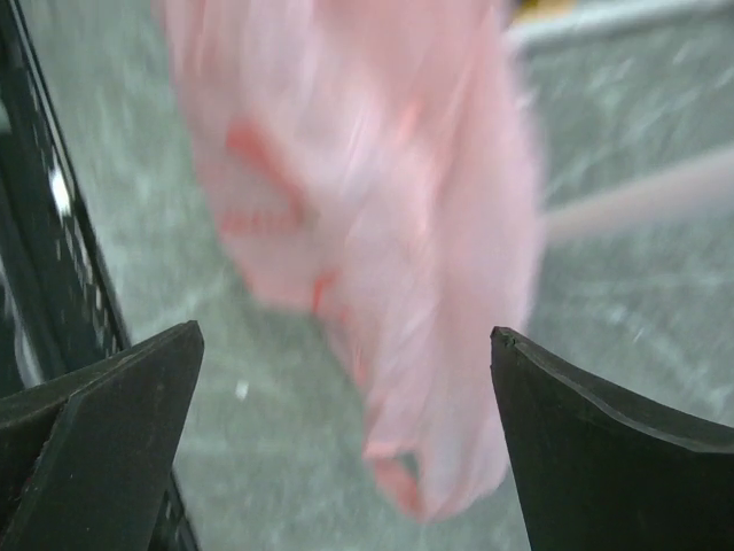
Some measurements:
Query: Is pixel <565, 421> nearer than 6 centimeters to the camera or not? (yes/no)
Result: No
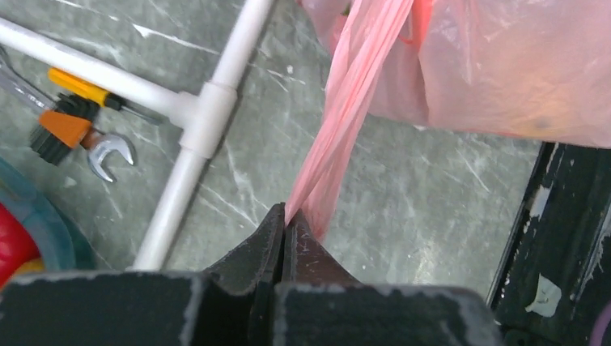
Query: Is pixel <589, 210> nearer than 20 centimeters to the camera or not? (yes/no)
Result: No
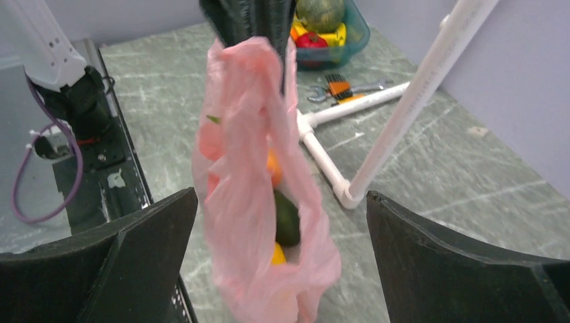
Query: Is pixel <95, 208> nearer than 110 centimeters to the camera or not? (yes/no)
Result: Yes
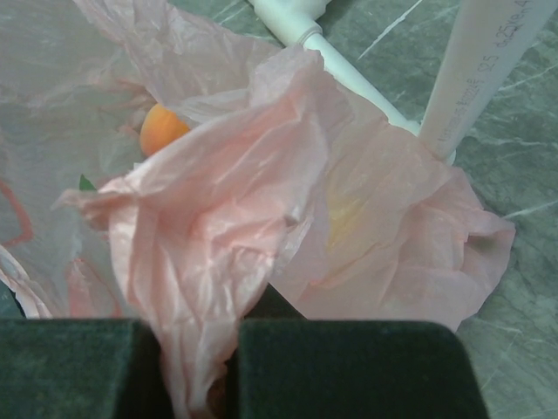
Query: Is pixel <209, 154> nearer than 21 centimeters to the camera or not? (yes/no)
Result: Yes
